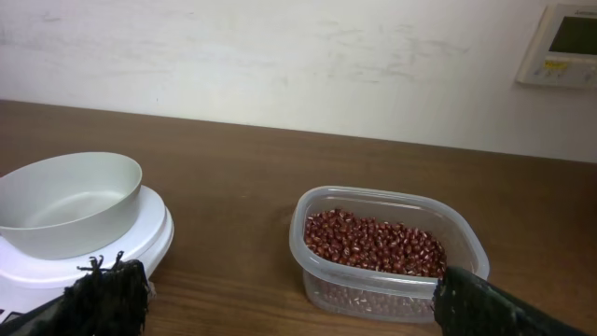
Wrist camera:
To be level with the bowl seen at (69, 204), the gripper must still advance 191 mm.
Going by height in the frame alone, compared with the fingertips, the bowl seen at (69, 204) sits higher.
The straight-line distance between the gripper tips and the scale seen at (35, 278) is 257 mm.
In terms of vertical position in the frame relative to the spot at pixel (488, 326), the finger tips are further up.
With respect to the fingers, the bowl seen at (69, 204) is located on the left.
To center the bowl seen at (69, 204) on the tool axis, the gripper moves 234 mm left and 92 mm down.
